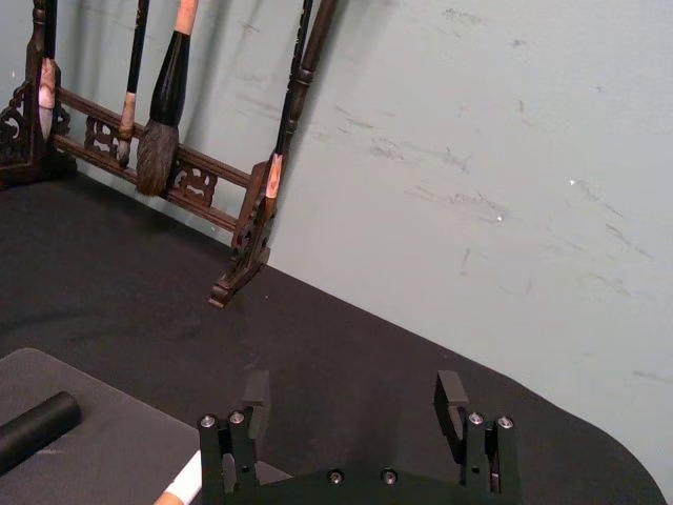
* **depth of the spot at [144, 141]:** 0.344 m.
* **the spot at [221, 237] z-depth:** 0.457 m.
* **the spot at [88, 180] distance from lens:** 0.467 m.
